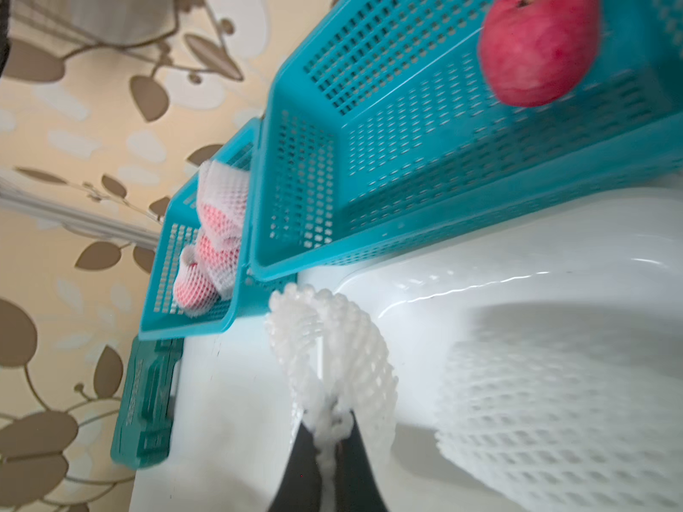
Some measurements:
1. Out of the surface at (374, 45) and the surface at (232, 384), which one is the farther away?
The farther one is the surface at (232, 384).
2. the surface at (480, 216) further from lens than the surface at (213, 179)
no
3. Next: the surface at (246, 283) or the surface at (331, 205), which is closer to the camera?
The surface at (246, 283), it seems.
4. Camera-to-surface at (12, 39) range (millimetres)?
312mm or so.
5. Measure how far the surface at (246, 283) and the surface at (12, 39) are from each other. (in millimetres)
roughly 395mm
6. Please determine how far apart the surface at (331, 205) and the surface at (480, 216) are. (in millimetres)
They're about 233mm apart.
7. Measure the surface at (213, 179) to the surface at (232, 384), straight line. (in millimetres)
It comes to 280mm.
